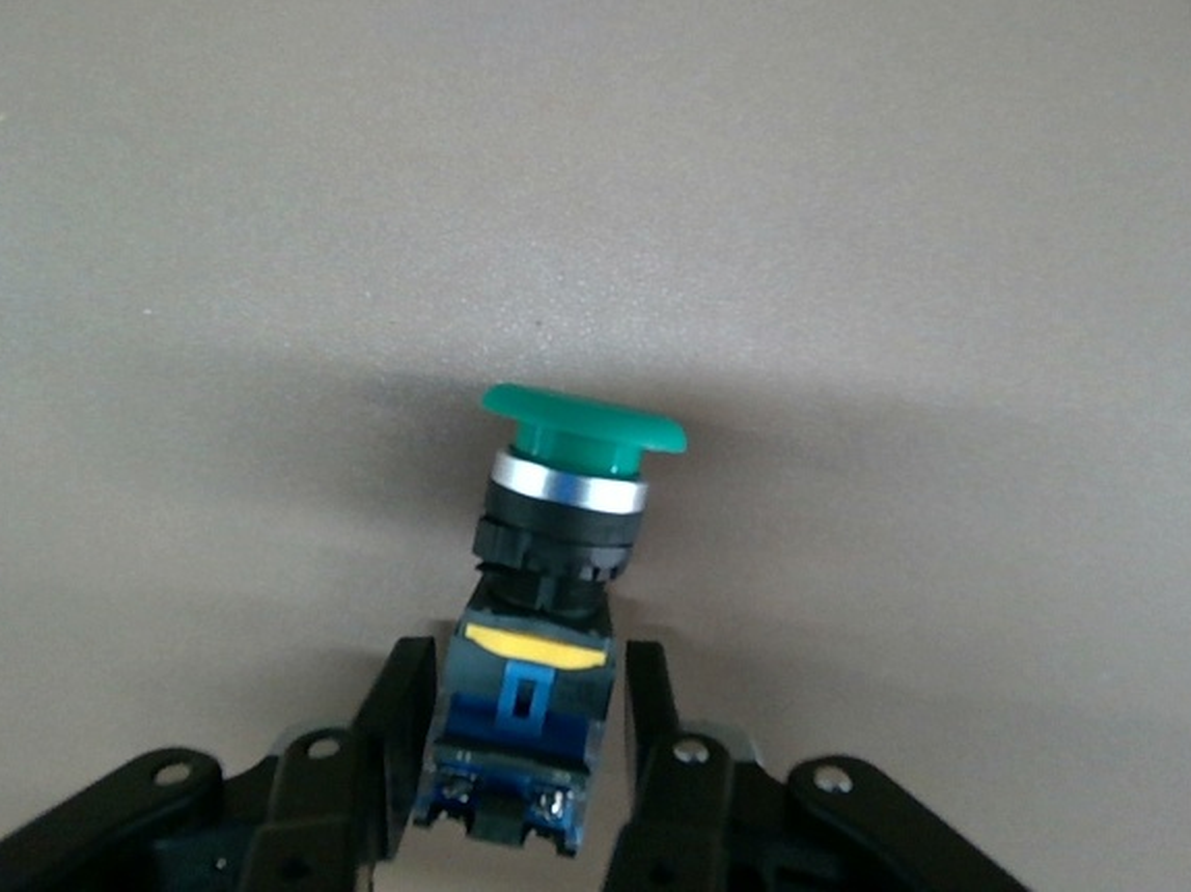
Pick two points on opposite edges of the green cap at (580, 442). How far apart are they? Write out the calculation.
Physical size ≈ 1.3 cm
Edge pixels: (574, 471), (589, 400)
Size in pixels = sqrt((589 - 574)^2 + (471 - 400)^2) = 73 px
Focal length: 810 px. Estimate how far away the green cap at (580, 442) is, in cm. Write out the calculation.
Distance = focal length * physical size / size in pixels = 810 * 1.3 / 73 = 14.4 cm
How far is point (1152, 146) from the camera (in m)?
0.17
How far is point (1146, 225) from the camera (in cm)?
16.5
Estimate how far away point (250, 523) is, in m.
0.17
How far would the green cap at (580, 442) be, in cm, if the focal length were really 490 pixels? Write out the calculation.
Distance = focal length * physical size / size in pixels = 490 * 1.3 / 73 = 8.7 cm
